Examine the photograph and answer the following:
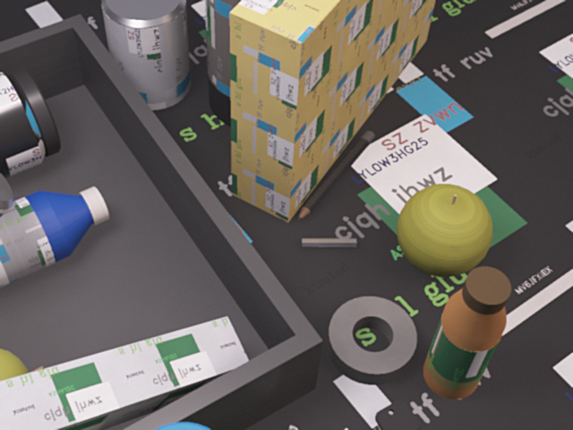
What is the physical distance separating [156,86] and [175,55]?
0.036 meters

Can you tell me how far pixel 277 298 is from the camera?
61.6cm

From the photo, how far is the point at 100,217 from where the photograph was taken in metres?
0.703

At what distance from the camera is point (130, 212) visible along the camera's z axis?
747 millimetres

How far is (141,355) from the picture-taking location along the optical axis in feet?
1.890

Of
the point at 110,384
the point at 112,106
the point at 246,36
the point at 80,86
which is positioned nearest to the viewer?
the point at 110,384

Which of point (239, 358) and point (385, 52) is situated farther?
point (385, 52)

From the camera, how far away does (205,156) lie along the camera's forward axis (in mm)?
794

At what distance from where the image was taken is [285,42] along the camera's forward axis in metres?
0.596

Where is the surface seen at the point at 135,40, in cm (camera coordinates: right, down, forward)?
(-13.2, -15.3, 75.2)

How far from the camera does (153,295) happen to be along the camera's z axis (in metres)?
0.697

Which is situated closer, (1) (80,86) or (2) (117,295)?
(2) (117,295)

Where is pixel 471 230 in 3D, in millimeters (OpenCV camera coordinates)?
(145, 12, 674)

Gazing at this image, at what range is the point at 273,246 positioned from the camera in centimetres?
73.5

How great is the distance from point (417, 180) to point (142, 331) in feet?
0.940

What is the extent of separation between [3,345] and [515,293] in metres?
0.415

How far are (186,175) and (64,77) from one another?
0.704 feet

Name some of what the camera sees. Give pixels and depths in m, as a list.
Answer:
- pencil (337, 175): 0.774 m
- can (150, 47): 0.759 m
